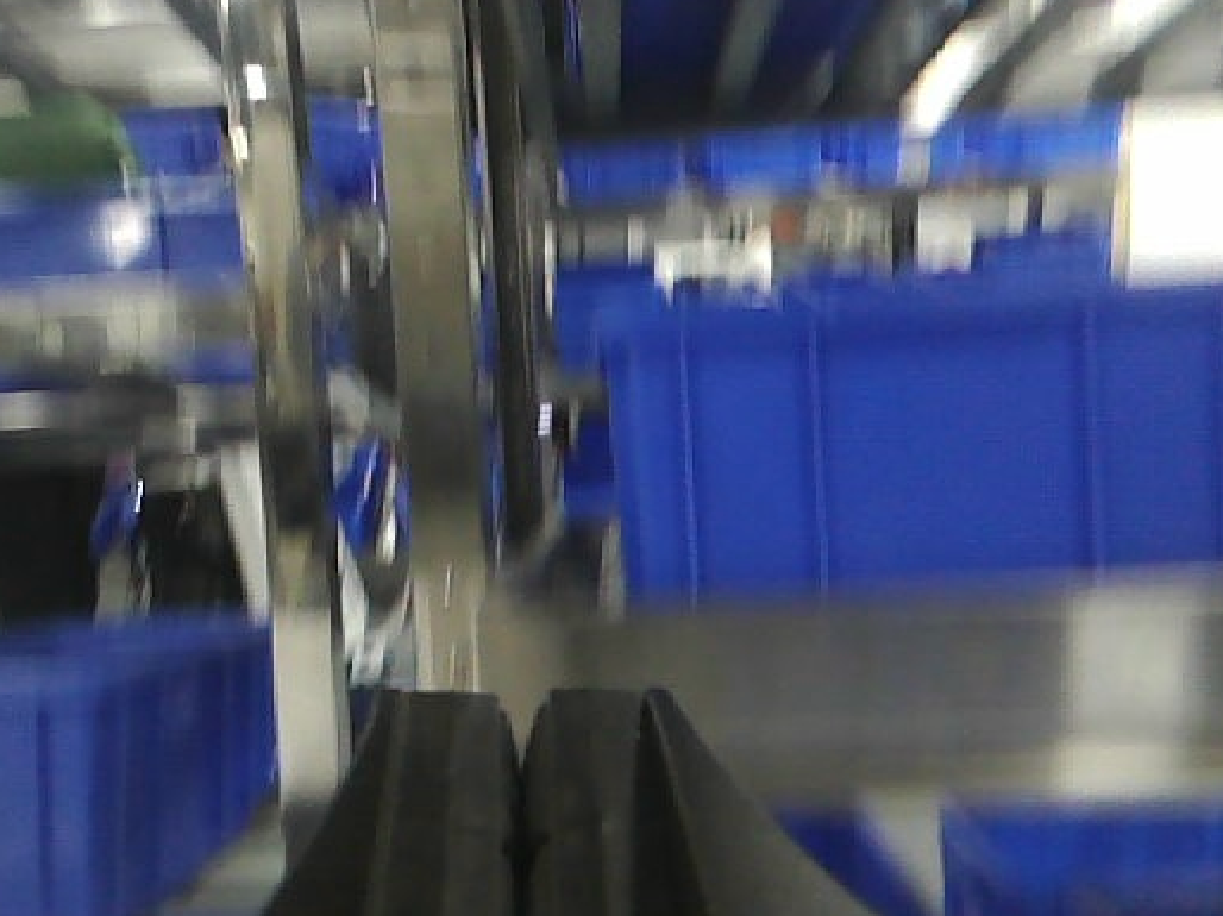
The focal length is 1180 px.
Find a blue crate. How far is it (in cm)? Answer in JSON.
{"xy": [855, 436], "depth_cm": 60.8}
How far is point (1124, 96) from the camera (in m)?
1.417
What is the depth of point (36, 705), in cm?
74.0
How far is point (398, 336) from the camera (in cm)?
71.8
